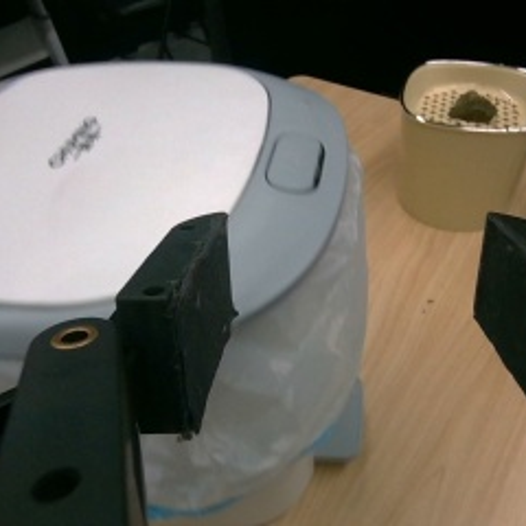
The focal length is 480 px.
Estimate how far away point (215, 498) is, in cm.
18.1
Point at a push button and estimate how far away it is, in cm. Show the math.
Position in the image: (294, 165)
Edges: (270, 157), (321, 169)
Size in the image = √((321 - 270)² + (169 - 157)²) = 52 px
Real size ≈ 2.2 cm
Depth = focal length · real size / size in the image = 480 · 2.2 / 52 = 20.3 cm
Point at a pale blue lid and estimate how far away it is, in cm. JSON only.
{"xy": [66, 176], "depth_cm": 18.9}
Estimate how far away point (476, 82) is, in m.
0.534
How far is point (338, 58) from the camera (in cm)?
148.9
